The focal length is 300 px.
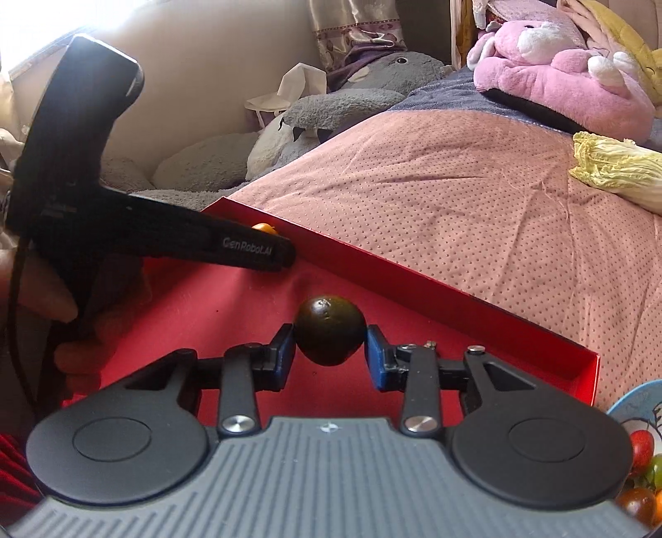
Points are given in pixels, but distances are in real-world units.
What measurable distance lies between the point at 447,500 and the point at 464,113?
0.492 metres

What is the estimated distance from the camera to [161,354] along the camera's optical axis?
0.200 metres

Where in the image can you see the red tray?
(435, 290)

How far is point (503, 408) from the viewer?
0.056 metres

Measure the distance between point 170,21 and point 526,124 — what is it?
1.177 m

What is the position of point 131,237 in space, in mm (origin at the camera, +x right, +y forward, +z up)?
(-77, 101, 8)

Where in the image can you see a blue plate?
(633,408)

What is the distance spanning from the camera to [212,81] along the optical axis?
3.267 feet

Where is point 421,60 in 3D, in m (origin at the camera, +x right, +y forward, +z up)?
(0.368, 1.032, 0.811)

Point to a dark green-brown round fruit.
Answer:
(329, 335)

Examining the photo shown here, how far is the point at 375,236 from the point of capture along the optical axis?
26.1 cm

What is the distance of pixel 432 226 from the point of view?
0.263 meters

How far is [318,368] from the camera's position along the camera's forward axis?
0.184 m

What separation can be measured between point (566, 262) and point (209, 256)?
0.869ft

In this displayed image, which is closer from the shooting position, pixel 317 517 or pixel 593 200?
pixel 317 517

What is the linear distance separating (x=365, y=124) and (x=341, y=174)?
21.1 cm

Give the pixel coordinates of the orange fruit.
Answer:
(265, 228)

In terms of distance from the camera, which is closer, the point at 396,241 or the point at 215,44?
the point at 396,241

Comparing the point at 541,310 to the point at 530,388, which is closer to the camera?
the point at 530,388

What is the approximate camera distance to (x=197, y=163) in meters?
0.883

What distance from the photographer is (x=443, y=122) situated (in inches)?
15.32
